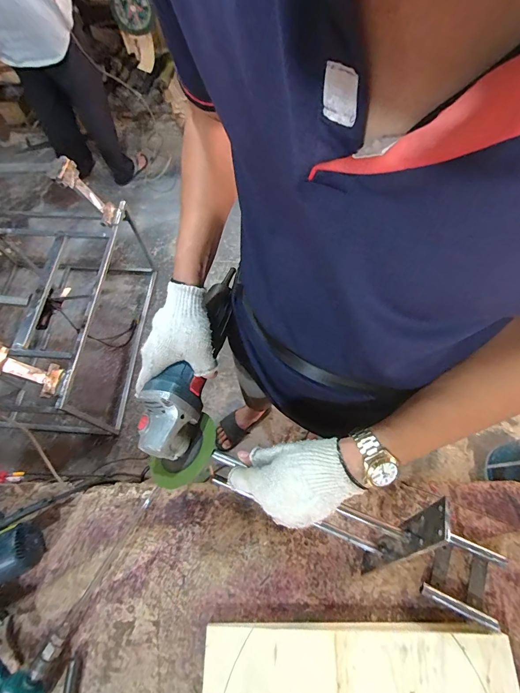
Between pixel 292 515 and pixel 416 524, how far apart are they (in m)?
0.13

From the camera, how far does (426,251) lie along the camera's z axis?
0.21 m

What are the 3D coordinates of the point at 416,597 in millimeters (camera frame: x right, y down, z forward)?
(213, 344, 458)

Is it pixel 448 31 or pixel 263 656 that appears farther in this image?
pixel 263 656

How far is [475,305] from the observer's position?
0.24 metres

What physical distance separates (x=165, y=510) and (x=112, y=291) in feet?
4.05

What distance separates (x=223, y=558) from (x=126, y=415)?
934mm

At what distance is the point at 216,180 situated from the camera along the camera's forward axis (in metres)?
0.41

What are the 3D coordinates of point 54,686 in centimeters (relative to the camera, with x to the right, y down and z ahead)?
(-26.1, 43.2, 42.6)

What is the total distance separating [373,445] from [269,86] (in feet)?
0.97

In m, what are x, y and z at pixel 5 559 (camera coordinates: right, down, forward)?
(-0.327, 0.274, 0.431)

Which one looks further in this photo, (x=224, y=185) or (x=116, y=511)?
(x=116, y=511)

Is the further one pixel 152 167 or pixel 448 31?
pixel 152 167

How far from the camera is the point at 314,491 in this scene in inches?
13.15

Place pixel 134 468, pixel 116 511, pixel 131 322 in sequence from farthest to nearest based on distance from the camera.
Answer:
1. pixel 131 322
2. pixel 134 468
3. pixel 116 511

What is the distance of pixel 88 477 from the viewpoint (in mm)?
1158

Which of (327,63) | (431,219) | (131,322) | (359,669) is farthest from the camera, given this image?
(131,322)

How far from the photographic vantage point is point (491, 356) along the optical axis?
0.32 metres

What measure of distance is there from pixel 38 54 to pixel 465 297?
1.58m

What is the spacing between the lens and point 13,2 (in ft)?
3.32

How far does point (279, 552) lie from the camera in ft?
1.60

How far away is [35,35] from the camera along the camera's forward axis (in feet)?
3.58

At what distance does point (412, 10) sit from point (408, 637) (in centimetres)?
59.7
